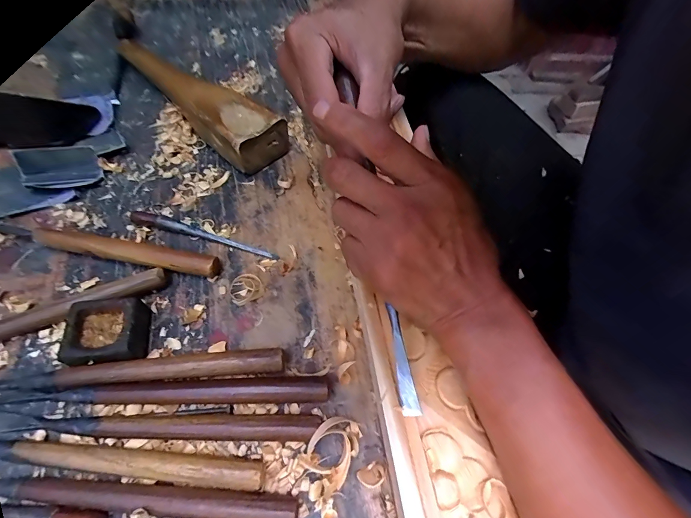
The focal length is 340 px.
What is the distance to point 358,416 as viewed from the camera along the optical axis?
0.821ft

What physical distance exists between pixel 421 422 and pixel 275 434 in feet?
0.326

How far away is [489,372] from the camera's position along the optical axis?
0.209 metres

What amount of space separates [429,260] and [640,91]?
200 mm

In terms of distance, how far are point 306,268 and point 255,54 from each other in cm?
37.4

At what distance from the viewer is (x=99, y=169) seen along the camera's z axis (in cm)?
35.0

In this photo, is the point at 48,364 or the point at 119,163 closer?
the point at 48,364

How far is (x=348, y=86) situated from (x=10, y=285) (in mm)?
323

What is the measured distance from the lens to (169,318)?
28.1 centimetres

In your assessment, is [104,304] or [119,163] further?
[119,163]

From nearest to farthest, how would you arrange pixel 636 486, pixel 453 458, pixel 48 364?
pixel 636 486 → pixel 453 458 → pixel 48 364

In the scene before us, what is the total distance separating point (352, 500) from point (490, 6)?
458mm

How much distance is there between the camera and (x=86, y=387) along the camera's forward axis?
23.7 centimetres

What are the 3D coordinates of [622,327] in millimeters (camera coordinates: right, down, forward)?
(204, 51, 247)

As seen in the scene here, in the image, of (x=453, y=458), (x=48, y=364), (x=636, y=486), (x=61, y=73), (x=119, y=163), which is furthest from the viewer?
(x=61, y=73)

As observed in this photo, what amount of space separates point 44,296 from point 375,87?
31.4 cm

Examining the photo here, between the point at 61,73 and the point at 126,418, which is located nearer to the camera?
the point at 126,418

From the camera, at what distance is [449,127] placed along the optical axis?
41.0 cm

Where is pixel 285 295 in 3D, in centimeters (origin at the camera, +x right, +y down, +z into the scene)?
(-5.3, 3.2, 29.5)

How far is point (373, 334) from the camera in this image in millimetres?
256

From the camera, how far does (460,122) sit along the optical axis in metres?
0.414

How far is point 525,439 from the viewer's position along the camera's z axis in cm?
18.8

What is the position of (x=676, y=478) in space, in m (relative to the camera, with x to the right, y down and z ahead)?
(0.275, 0.182, 0.278)
